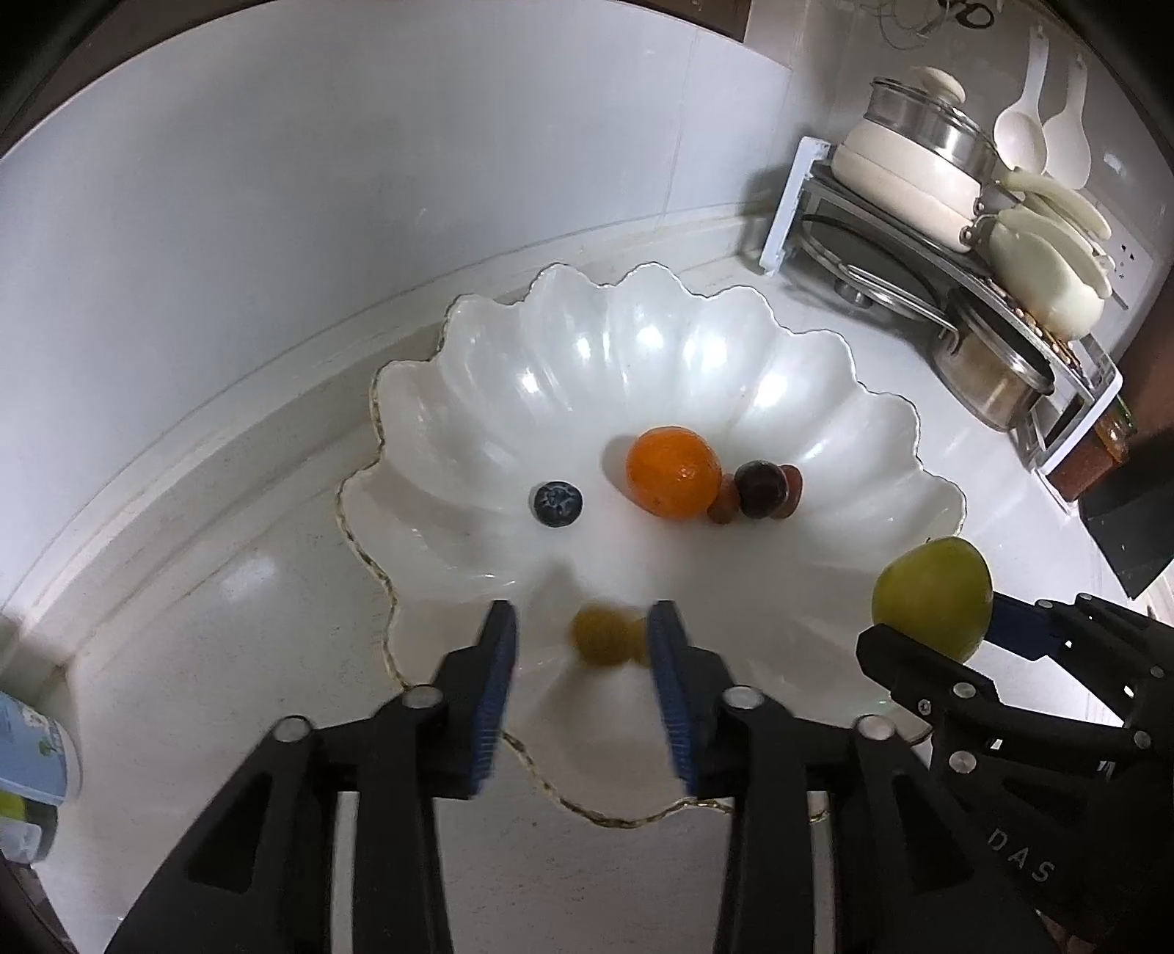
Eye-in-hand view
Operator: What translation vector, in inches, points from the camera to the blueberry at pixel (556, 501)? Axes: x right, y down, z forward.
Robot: (-0.5, 0.1, 8.1)
